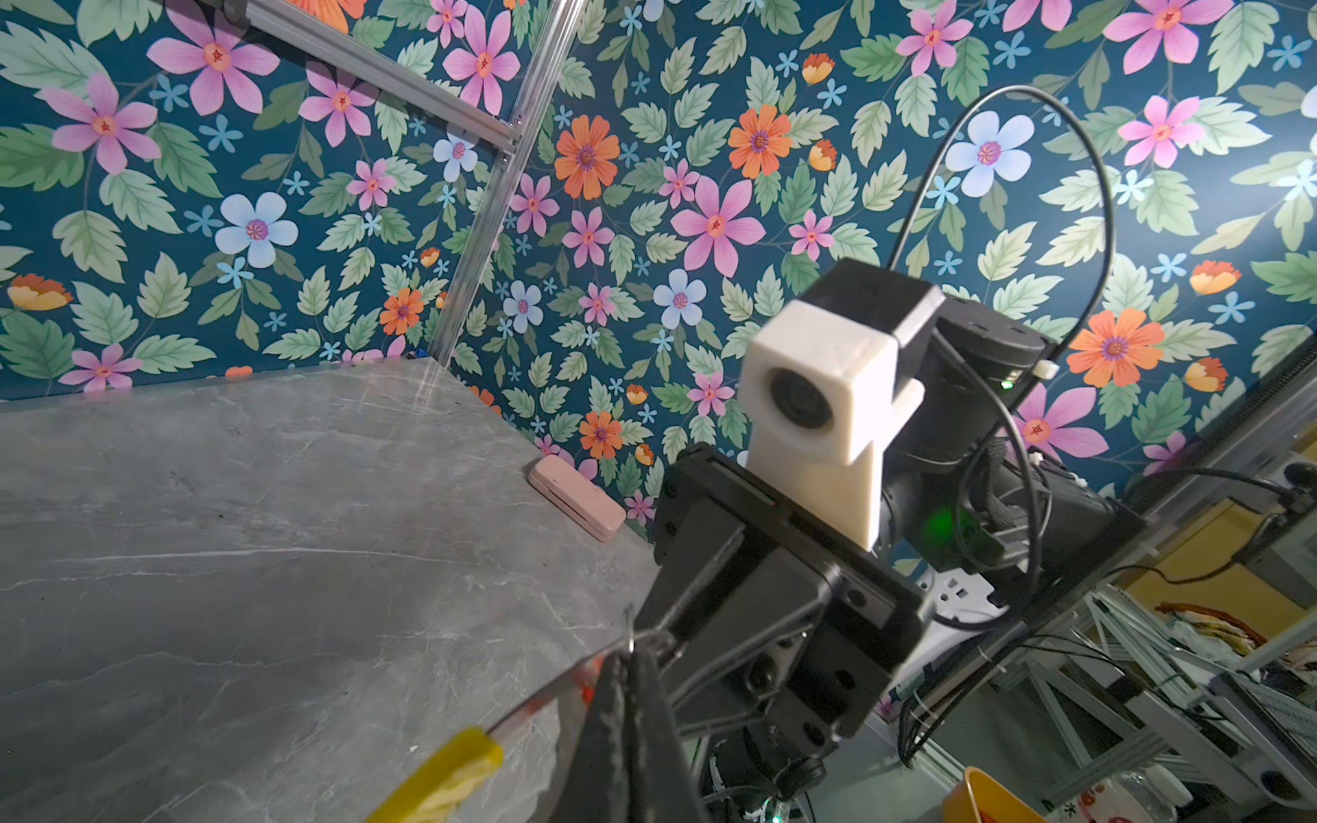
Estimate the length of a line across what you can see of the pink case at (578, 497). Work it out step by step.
Physical size ~ 16.2 cm
Edge pixels: (537, 463), (617, 529)
Size in the image = sqrt((617 - 537)**2 + (529 - 463)**2) = 104 px
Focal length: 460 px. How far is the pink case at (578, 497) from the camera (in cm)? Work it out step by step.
Distance = focal length * physical size / size in the image = 460 * 16.2 / 104 = 71.7 cm
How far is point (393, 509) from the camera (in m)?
0.56
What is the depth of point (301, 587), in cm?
44.0
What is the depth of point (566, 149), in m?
0.77
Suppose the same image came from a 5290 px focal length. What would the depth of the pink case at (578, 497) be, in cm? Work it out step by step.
Distance = focal length * physical size / size in the image = 5290 * 16.2 / 104 = 824.0 cm
